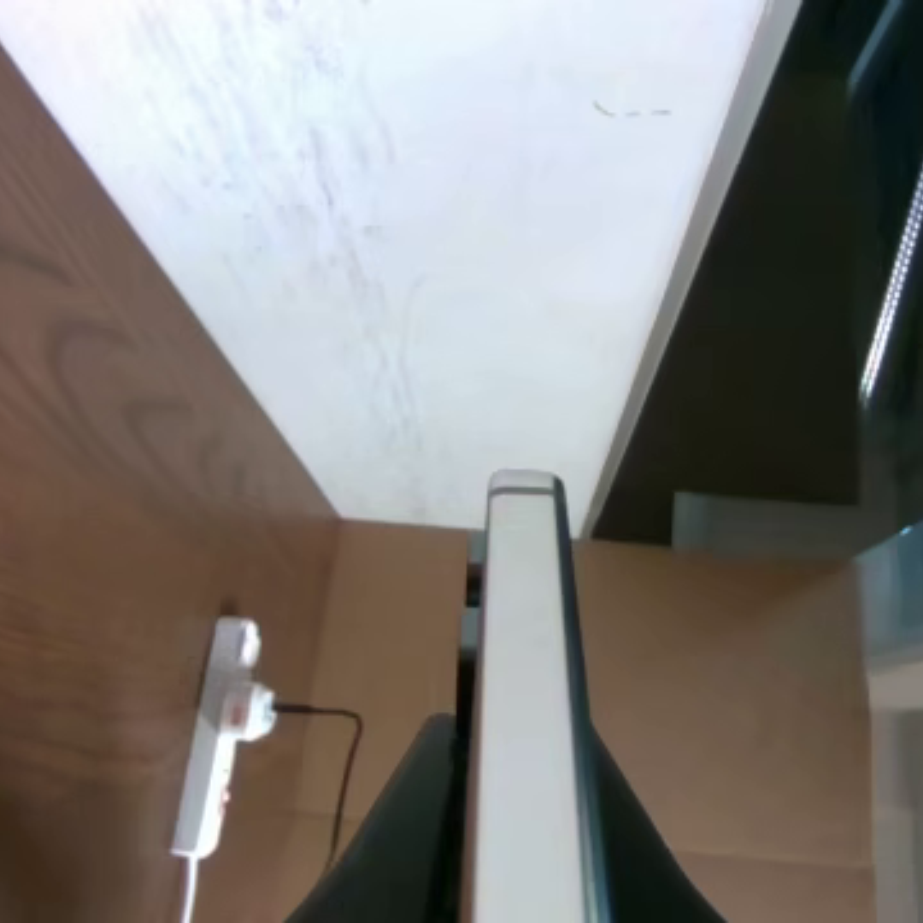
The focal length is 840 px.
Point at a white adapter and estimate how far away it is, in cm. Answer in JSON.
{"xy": [237, 701], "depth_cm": 72.6}
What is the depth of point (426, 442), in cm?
89.4
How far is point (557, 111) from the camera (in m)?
0.412
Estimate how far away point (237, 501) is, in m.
0.796
